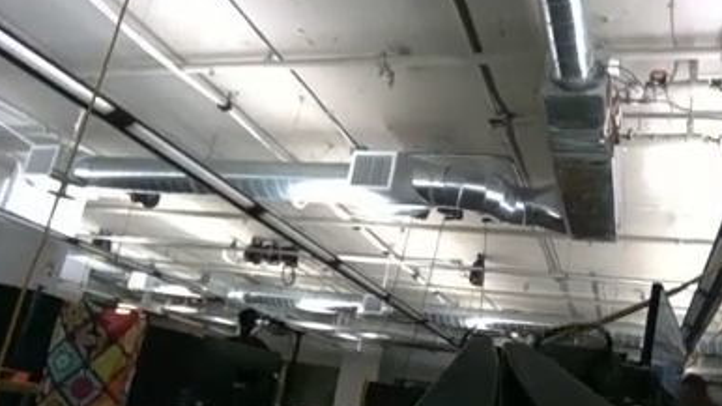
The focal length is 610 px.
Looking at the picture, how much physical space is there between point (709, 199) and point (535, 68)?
154.2 centimetres

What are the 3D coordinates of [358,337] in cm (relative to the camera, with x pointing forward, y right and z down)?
(563.0, -1.4, 126.0)

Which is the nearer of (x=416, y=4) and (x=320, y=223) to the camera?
(x=416, y=4)

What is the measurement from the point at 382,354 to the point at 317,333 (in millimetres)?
646

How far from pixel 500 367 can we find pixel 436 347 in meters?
5.620

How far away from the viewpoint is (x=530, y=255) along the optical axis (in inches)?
208.43

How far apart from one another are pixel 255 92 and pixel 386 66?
3.337 ft

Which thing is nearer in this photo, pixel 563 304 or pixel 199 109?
pixel 199 109

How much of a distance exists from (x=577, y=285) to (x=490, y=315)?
2.822 ft

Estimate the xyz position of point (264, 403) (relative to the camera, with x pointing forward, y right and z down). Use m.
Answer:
(4.378, -0.682, 1.444)

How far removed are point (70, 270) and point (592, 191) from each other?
183.94 inches

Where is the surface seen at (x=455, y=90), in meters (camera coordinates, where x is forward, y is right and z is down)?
(3.646, 0.574, -0.664)

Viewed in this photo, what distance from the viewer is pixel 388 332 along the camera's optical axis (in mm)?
5640

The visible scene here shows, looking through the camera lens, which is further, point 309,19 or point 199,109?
point 199,109

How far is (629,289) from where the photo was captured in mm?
5292

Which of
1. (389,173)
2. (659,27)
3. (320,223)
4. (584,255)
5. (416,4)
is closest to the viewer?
(659,27)

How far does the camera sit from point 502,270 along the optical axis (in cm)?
542.8

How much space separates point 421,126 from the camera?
404.4 cm

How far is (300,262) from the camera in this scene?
5868 mm

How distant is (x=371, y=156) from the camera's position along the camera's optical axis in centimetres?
414.0

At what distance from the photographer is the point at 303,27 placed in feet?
11.438

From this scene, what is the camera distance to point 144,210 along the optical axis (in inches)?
234.98

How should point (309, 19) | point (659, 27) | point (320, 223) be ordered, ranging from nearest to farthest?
point (659, 27) < point (309, 19) < point (320, 223)
